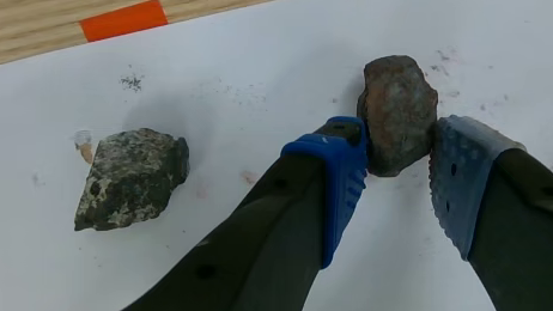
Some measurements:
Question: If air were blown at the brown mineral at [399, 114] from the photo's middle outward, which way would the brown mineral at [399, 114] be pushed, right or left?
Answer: right

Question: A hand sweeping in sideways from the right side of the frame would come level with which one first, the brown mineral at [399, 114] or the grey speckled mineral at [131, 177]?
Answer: the brown mineral

